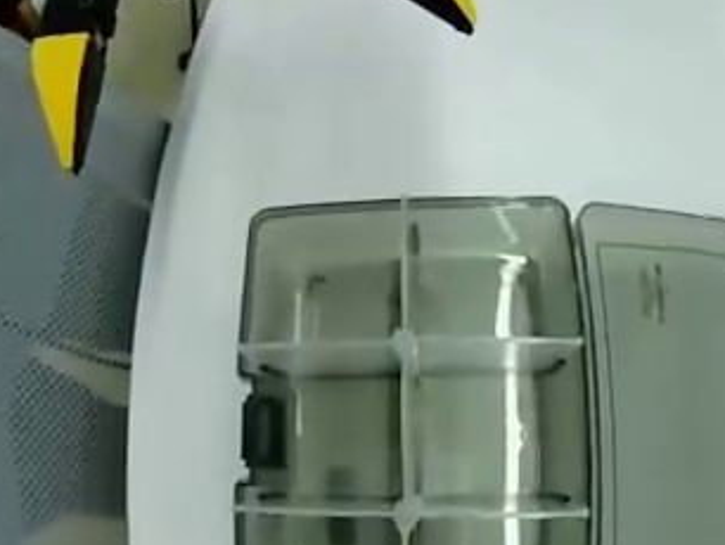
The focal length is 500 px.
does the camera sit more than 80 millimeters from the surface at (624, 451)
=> yes
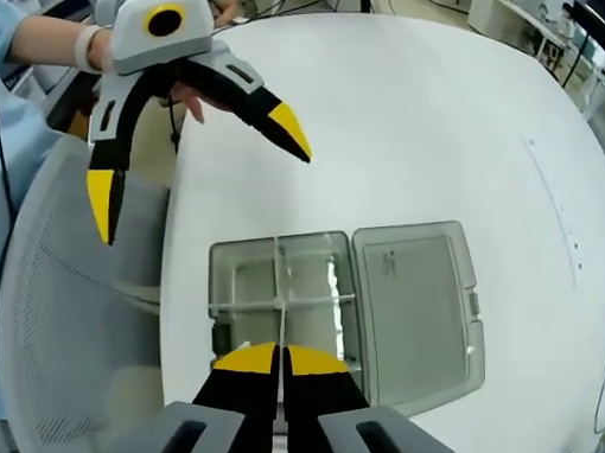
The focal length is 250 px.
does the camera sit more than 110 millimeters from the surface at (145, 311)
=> yes
